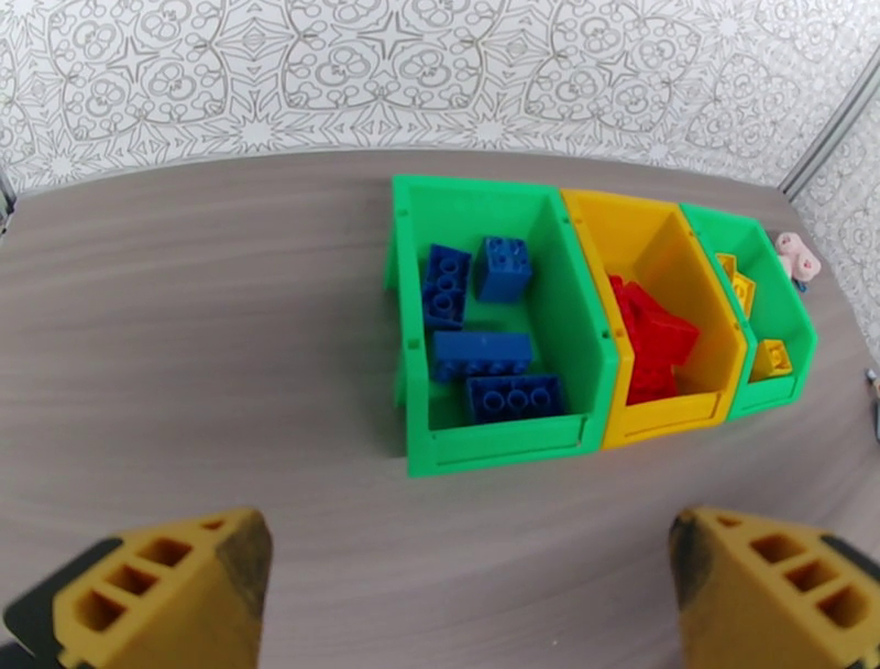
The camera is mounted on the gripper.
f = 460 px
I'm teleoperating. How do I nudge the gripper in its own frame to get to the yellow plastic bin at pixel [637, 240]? Right 0.153 m; down 0.028 m; forward 0.307 m.
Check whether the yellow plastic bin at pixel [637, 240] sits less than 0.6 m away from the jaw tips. Yes.
